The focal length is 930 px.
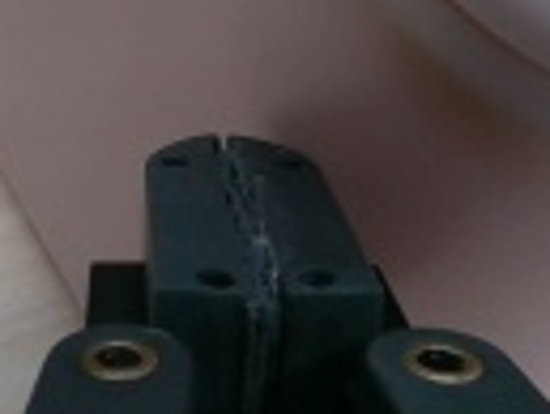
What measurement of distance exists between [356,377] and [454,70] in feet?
0.087

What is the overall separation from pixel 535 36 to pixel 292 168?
0.033 meters

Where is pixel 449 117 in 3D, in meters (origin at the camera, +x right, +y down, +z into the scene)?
(0.015, -0.008, 0.082)

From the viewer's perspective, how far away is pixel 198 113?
0.119m

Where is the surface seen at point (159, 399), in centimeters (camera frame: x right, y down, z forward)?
(-0.9, 1.4, 6.9)

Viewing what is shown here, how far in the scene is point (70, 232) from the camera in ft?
0.596

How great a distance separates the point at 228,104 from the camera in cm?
10.9

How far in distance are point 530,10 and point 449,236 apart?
2.6 cm

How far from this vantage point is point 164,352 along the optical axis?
74mm

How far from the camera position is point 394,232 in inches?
3.76

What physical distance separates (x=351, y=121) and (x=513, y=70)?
0.066ft

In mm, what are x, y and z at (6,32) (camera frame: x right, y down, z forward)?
(-52, -34, 172)

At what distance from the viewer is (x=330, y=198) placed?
0.094m

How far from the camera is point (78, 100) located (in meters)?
0.159

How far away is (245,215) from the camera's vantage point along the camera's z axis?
0.305 feet

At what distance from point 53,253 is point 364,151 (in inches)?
4.55

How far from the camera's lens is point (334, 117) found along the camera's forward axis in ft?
0.304

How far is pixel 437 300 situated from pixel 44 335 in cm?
10.9
